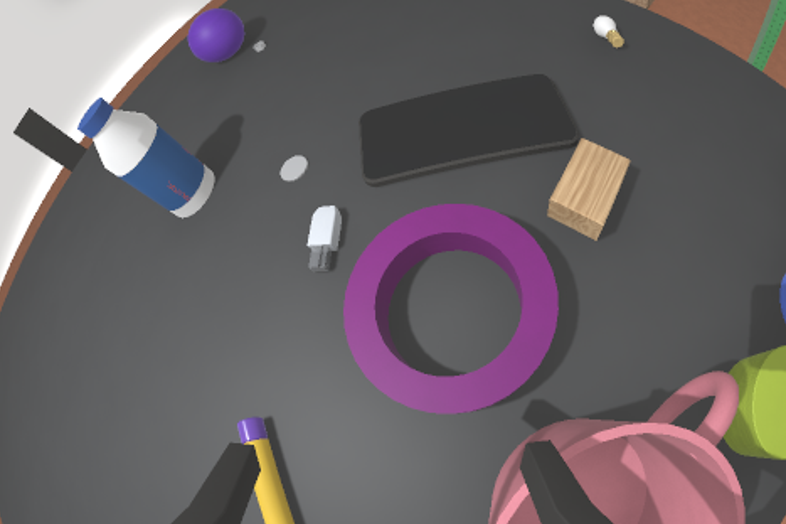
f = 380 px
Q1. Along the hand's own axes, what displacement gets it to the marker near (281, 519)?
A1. 61 millimetres left, 118 millimetres down, 68 millimetres forward.

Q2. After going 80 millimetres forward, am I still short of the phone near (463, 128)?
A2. Yes.

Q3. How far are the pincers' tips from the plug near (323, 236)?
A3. 177 millimetres.

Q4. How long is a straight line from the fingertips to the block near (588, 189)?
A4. 179 millimetres.

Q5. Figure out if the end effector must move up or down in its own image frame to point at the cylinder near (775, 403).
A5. Down.

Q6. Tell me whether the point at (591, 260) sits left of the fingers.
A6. No.

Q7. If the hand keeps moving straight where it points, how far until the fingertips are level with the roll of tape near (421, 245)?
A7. 140 millimetres.

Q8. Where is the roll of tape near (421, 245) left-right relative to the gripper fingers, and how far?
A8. 18 millimetres right.

